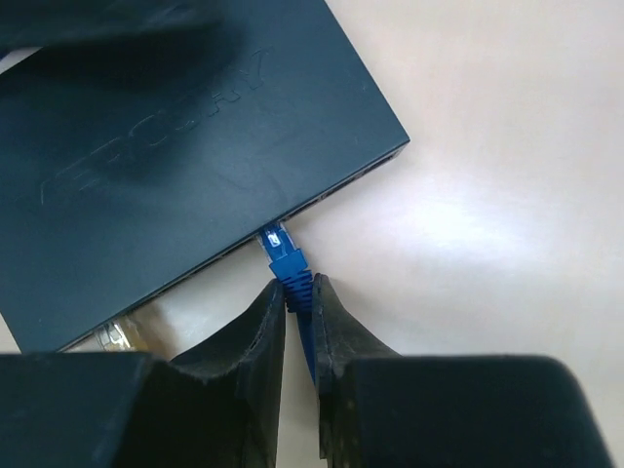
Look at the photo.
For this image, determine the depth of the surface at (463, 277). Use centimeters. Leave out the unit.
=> 15.5
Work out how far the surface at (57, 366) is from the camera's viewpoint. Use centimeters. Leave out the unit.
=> 3.4
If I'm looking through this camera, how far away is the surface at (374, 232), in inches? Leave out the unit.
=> 6.2
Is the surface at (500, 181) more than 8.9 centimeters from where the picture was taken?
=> Yes.
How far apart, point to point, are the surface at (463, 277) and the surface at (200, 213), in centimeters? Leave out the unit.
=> 10.5
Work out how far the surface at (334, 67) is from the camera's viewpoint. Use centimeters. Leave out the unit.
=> 13.3
